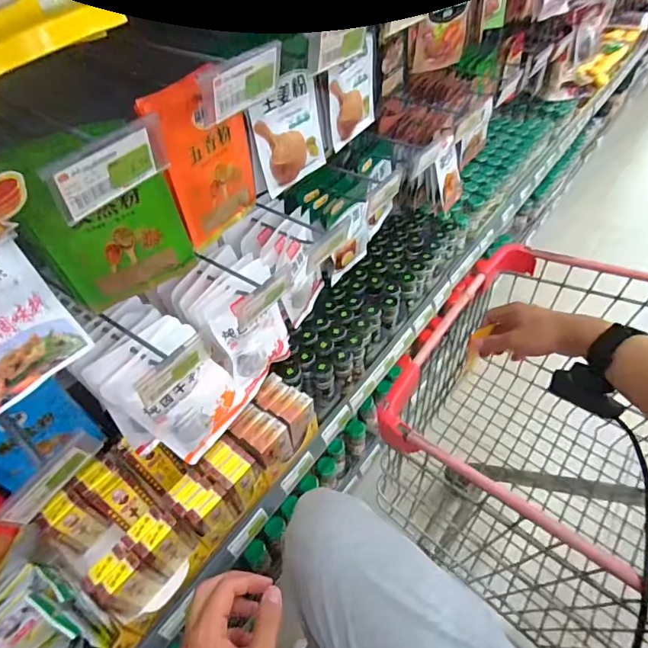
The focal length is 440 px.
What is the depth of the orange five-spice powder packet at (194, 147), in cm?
49.0
